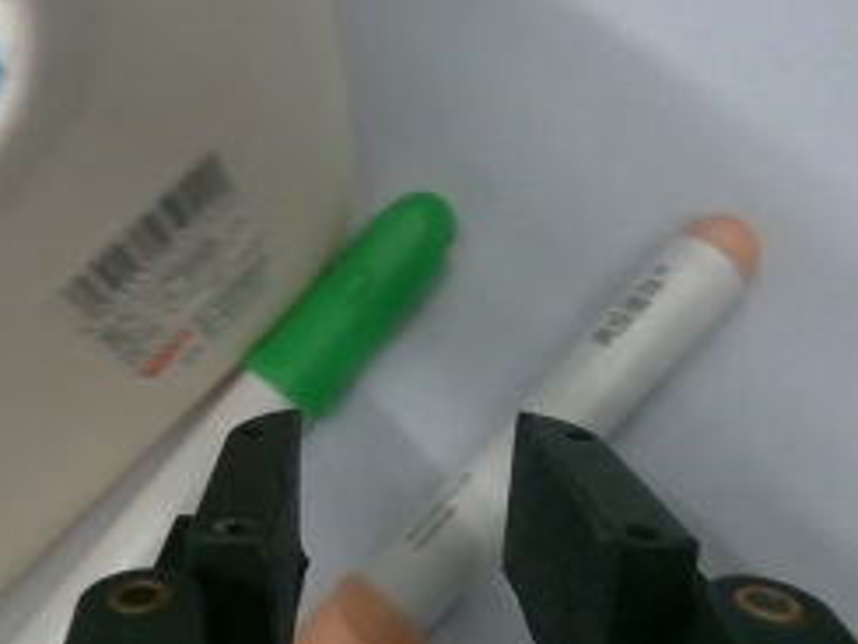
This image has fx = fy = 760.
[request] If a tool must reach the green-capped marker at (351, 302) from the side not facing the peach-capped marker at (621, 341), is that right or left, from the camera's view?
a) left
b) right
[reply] a
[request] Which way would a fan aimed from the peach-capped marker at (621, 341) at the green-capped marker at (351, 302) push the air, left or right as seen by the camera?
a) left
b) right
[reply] a
